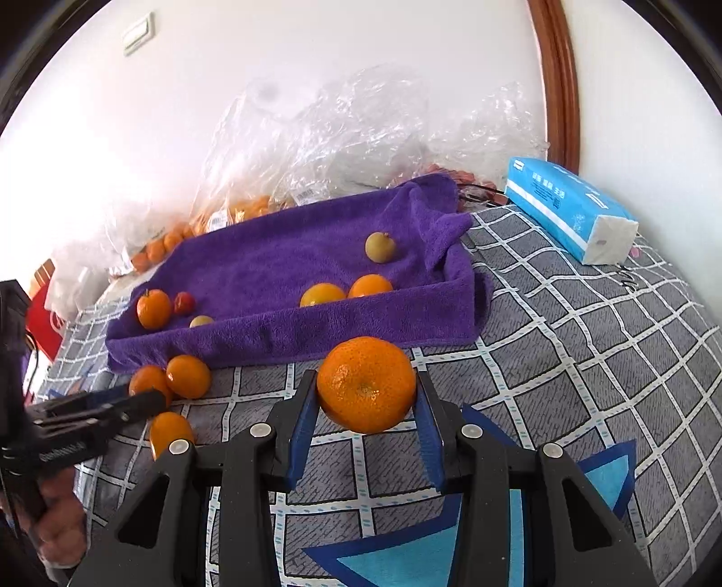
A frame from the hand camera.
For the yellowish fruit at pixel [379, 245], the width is 2.7cm.
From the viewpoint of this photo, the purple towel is 28.2cm away.
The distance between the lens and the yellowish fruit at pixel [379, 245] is 24.1cm.
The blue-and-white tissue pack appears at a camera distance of 17.7cm.
